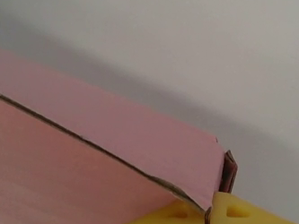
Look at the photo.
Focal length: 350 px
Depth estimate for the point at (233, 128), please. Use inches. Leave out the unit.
8.4
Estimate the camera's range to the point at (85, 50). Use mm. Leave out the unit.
235
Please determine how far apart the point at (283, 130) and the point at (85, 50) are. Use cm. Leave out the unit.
13.7
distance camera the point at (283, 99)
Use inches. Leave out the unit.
8.8
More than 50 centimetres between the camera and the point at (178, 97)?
nope
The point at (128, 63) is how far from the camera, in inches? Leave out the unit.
9.1
